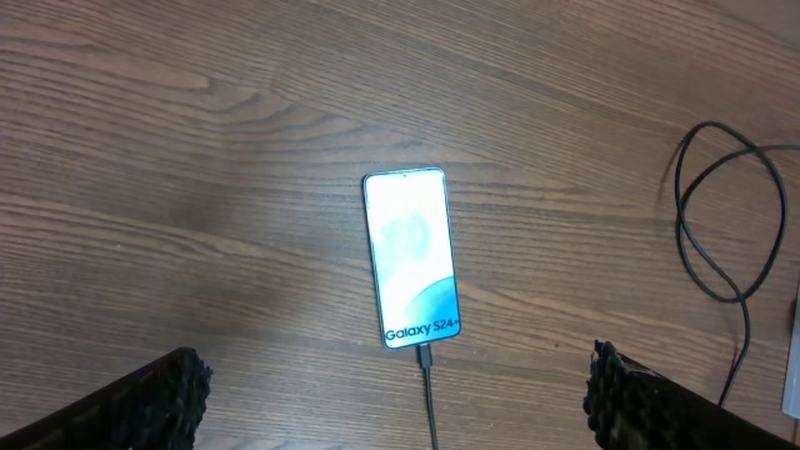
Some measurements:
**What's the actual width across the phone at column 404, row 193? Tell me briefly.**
Something like 7.4 centimetres.

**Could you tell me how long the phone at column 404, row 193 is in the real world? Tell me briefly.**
I make the phone at column 404, row 193 about 15.6 centimetres.

